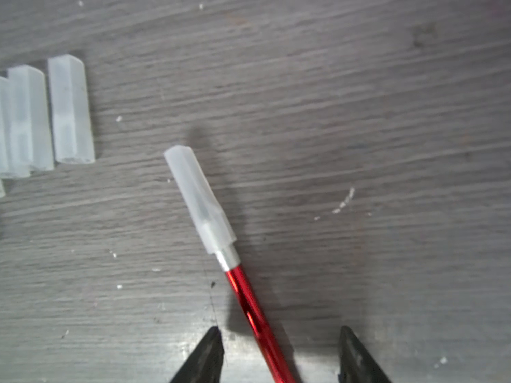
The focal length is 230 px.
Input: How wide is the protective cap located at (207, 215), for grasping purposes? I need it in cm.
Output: About 1.1 cm
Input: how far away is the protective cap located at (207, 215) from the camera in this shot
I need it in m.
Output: About 0.092 m
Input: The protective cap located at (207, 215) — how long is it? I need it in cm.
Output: About 4.4 cm
